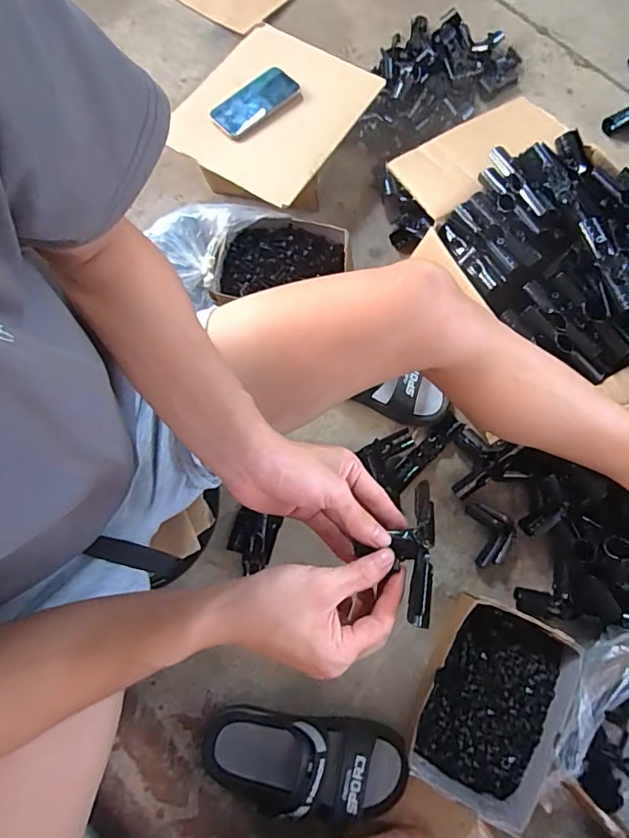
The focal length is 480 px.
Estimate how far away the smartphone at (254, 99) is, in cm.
78.3
